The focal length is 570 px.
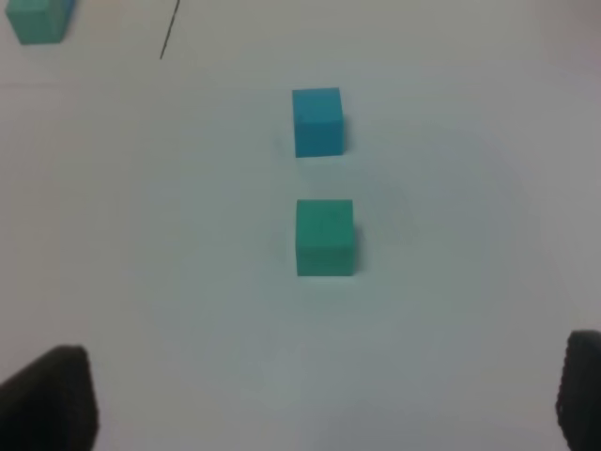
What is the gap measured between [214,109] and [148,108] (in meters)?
0.060

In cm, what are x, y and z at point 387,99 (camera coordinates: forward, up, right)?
(53.3, 11.8, 7.9)

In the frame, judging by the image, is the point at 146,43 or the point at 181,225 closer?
the point at 181,225

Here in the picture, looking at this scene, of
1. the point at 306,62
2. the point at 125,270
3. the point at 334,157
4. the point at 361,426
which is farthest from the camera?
the point at 306,62

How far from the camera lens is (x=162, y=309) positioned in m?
0.397

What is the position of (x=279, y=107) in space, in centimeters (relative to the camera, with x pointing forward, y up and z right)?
(52.7, 10.9, -2.1)

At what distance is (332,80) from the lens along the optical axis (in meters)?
0.551

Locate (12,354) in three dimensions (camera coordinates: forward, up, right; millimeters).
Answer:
(375, -83, -188)

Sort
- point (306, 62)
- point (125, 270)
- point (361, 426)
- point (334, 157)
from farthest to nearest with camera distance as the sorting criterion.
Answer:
point (306, 62)
point (334, 157)
point (125, 270)
point (361, 426)

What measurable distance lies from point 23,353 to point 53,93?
269mm

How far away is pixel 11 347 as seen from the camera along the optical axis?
37.8 cm

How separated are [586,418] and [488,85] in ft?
1.585

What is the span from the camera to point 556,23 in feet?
2.002

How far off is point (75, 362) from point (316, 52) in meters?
0.512

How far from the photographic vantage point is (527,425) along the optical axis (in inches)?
13.66

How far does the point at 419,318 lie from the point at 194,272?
0.532 ft

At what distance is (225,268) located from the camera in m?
0.417

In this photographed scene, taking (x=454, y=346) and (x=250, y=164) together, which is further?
(x=250, y=164)

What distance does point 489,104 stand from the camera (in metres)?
0.529

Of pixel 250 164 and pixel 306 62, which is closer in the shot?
pixel 250 164

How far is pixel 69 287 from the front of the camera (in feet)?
1.338

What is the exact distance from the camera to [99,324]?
38.9 centimetres

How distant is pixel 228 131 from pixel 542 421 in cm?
33.2
